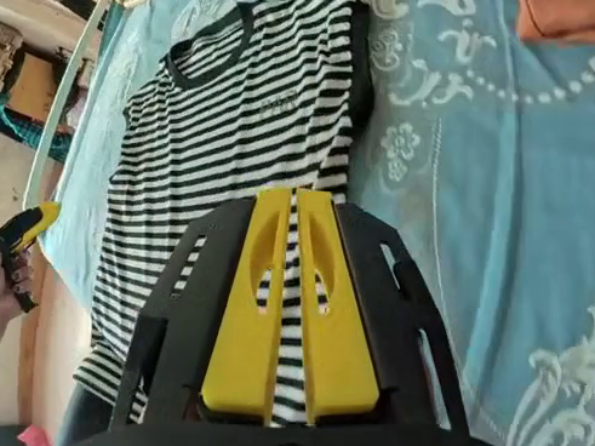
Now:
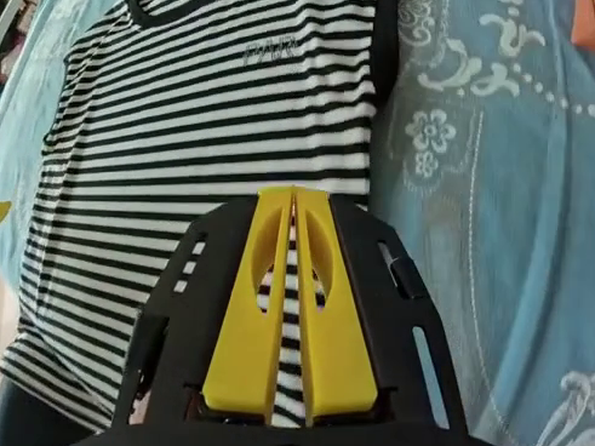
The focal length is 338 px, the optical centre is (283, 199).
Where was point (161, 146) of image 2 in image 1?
[199, 179]
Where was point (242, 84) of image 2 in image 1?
[257, 124]
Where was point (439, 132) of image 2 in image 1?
[406, 142]
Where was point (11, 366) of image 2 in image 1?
[85, 373]
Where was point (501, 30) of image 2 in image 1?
[456, 42]
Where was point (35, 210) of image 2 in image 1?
[104, 241]
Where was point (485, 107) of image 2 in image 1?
[443, 114]
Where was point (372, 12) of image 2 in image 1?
[349, 49]
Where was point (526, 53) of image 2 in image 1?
[478, 58]
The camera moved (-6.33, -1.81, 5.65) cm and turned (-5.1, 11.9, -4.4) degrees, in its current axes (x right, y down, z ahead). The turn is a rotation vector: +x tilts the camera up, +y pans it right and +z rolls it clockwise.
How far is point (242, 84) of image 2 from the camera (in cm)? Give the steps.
In image 1: (257, 124)
Lens distortion: small
With the camera's turn undone = (257, 124) rotated by (5.1, -11.9, 4.4) degrees = (190, 83)
Disparity in x = 190 - 242 = -52 px
Pixels from centre = 190 - 283 = -93 px
Depth = (focal length * move right - pixels from centre * move ahead) / disparity = (338 * (-6.33) - (-93) * 5.65) / (-52) = (-2139.54 - (-525.45)) / (-52) = -1614.09 / (-52) = 31.0 cm
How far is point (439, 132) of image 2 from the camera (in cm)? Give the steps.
In image 1: (406, 142)
Lens distortion: too large to triangulate
Depth ≈ 22.7 cm
